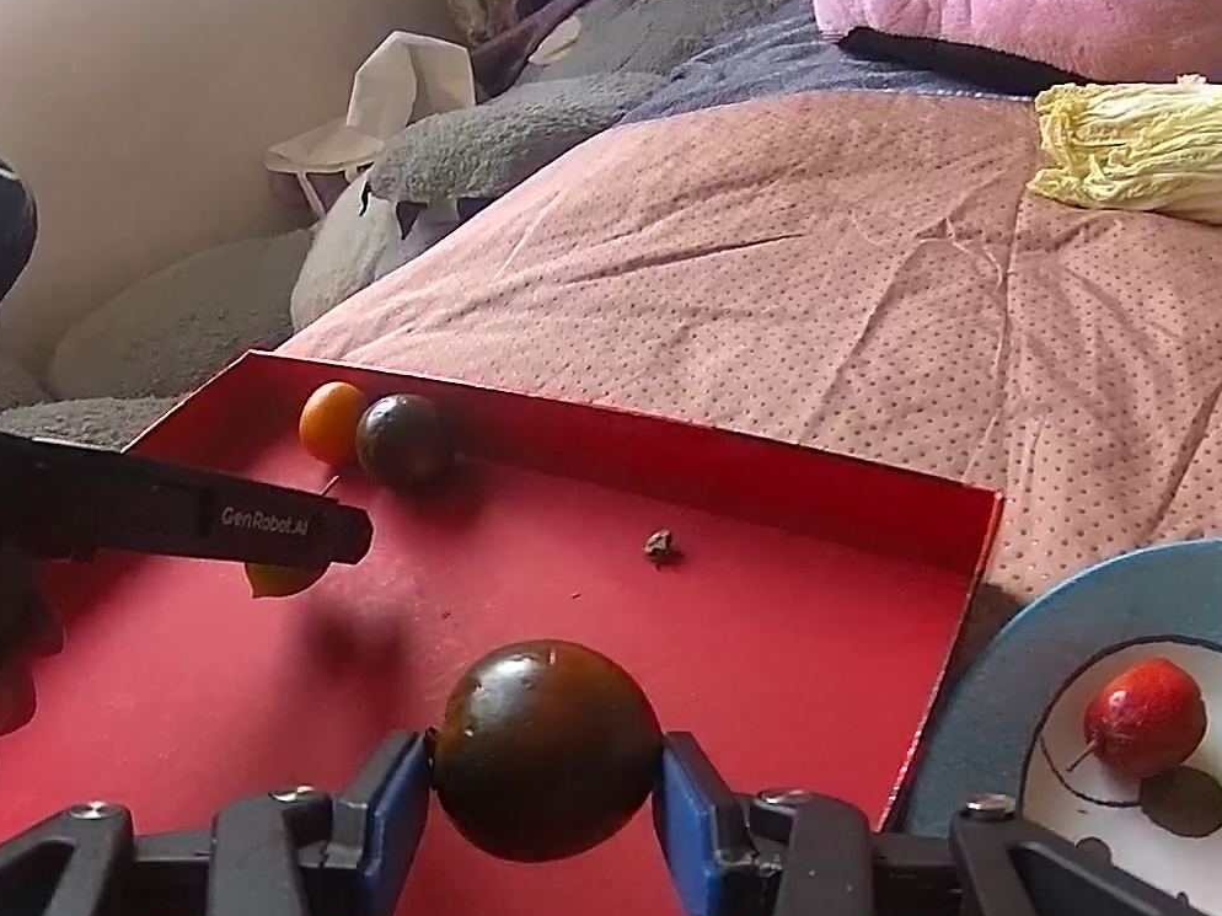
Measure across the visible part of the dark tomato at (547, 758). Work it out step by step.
Physical span ≈ 3.2 cm
Edge pixels: (494, 652), (592, 847)
Span in pixels = √((592 - 494)² + (847 - 652)²) = 218 px
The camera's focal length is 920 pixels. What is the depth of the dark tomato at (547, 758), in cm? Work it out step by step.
Depth = focal length · physical span / span in pixels = 920 · 3.2 / 218 = 13.5 cm
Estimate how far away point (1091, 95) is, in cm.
39.1
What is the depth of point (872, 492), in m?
0.263
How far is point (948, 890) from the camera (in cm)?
8.5
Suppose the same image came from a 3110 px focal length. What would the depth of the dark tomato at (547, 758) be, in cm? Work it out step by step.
Depth = focal length · physical span / span in pixels = 3110 · 3.2 / 218 = 45.7 cm
